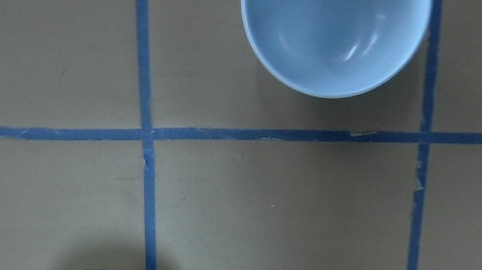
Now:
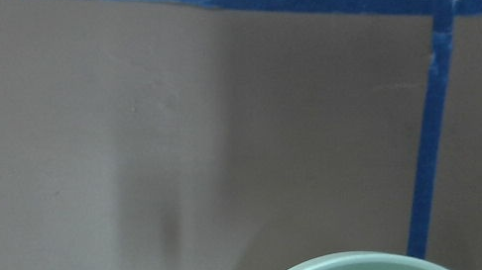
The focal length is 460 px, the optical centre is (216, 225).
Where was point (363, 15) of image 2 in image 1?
[103, 141]
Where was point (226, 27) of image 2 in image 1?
[32, 149]
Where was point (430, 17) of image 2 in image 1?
[140, 141]
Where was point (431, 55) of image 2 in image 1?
[143, 161]
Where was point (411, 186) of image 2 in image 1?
[142, 230]
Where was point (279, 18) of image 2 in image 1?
[59, 143]
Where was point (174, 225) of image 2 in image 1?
[15, 253]
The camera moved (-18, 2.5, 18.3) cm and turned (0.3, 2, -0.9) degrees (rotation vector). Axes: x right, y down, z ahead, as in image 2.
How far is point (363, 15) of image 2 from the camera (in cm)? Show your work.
Same point in image 1: (103, 141)
Lens distortion: small
Without the rotation = (103, 141) rotated by (-0.3, -2, 0.9) degrees = (87, 141)
Disparity in x = 87 - 363 = -276 px
Pixels from centre = 87 - 216 = -129 px
Depth = (focal length * move right - pixels from centre * move ahead) / disparity = (460 * (-18) - (-129) * 18.3) / (-276) = (-8280 - (-2360.7)) / (-276) = -5919.3 / (-276) = 21.4 cm
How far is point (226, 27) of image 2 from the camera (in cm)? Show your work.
Same point in image 1: (32, 149)
Lens distortion: small
Without the rotation = (32, 149) rotated by (-0.3, -2, 0.9) degrees = (14, 147)
Disparity in x = 14 - 226 = -212 px
Pixels from centre = 14 - 216 = -202 px
Depth = (focal length * move right - pixels from centre * move ahead) / disparity = (460 * (-18) - (-202) * 18.3) / (-212) = (-8280 - (-3696.6)) / (-212) = -4583.4 / (-212) = 21.6 cm
